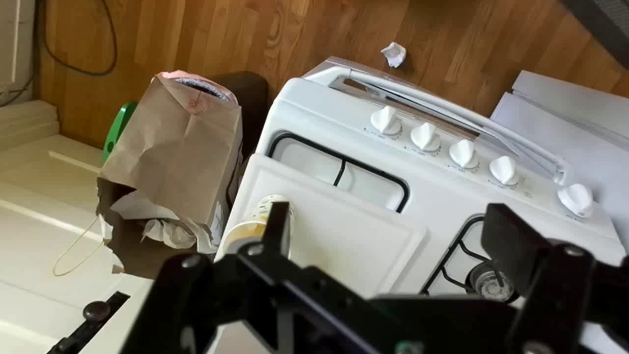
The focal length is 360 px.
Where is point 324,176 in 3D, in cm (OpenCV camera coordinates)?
(1.2, -0.3, 56.8)

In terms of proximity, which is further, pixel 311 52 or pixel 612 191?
pixel 311 52

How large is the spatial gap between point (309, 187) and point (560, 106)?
66.1 centimetres

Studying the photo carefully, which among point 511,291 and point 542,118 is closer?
point 511,291

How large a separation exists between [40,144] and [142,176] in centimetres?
136.8

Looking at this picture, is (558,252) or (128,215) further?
(128,215)

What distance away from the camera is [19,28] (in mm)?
1500

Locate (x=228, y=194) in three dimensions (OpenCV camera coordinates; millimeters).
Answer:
(-192, 35, 782)

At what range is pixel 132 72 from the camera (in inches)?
61.37

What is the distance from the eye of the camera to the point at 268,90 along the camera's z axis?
1.470 m

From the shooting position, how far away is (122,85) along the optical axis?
5.228ft

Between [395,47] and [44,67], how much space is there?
5.064ft

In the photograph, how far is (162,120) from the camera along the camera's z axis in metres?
0.694

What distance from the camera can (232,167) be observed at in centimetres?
76.4

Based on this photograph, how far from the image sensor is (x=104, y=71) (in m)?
1.586

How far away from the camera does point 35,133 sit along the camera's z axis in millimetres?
1637

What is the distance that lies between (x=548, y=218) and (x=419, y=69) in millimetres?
931

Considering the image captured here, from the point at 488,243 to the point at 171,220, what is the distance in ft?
2.697

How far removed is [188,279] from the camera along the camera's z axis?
0.099 metres

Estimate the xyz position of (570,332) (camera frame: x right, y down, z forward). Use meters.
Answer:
(0.052, 0.031, 0.074)

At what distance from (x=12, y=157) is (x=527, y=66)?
205.0cm

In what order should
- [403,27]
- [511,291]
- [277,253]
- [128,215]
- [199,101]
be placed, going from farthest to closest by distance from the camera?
[403,27] > [128,215] > [199,101] > [511,291] > [277,253]

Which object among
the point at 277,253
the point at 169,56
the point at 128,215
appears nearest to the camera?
the point at 277,253
